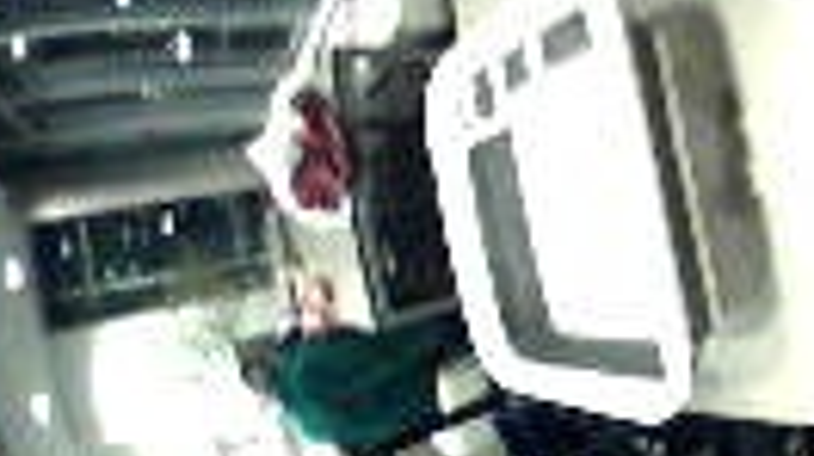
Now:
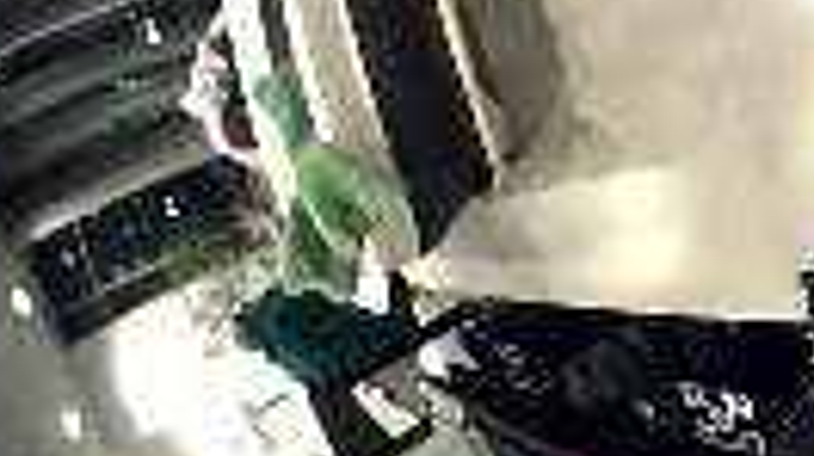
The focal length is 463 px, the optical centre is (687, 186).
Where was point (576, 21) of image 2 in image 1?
[792, 249]
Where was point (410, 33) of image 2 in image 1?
[682, 240]
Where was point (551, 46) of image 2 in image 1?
[768, 257]
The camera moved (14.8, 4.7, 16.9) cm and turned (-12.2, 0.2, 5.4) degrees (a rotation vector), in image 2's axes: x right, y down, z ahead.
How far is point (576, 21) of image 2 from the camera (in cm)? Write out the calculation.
Same point in image 1: (792, 249)
Lens distortion: too large to triangulate
Depth by eye: about 22.9 cm
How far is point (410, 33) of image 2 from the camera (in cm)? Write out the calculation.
Same point in image 1: (682, 240)
Lens distortion: too large to triangulate
Depth by eye: about 22.6 cm
